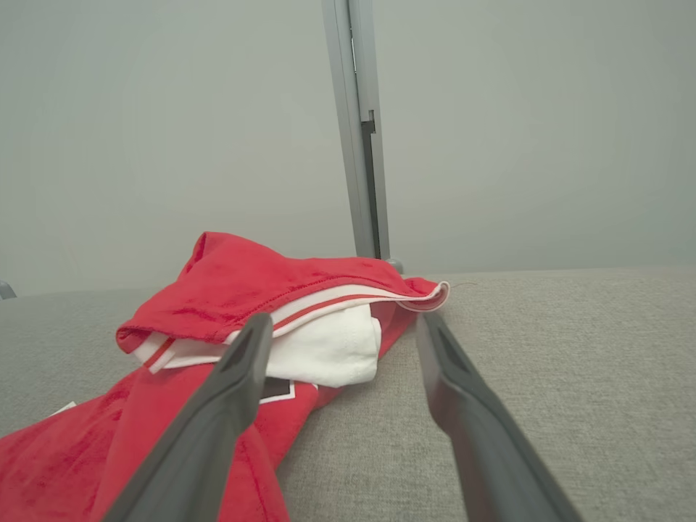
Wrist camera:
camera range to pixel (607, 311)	26 centimetres
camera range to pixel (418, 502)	14 centimetres
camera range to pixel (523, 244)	62 centimetres
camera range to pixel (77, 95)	64 centimetres
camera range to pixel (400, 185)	62 centimetres
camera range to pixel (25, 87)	65 centimetres
